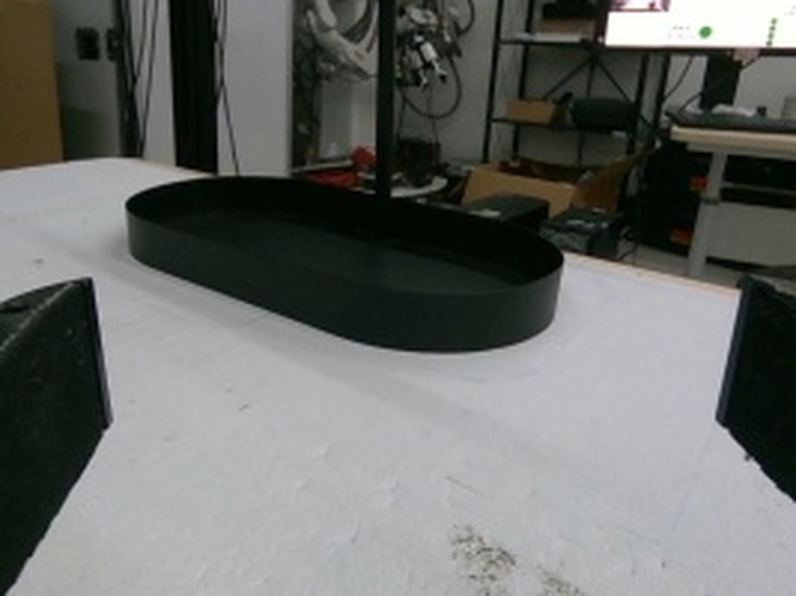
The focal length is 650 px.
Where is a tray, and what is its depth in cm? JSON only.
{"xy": [335, 236], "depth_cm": 46.9}
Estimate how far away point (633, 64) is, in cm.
297.8
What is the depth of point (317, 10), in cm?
291.8
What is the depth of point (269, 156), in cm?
295.5
